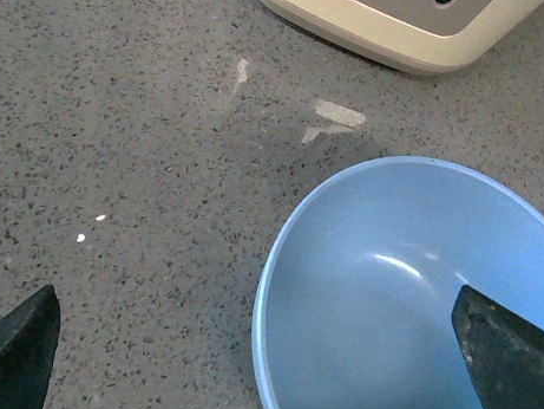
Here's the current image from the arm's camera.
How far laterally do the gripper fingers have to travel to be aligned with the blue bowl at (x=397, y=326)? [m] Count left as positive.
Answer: -0.075
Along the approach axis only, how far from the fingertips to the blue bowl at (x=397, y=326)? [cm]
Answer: 7.5
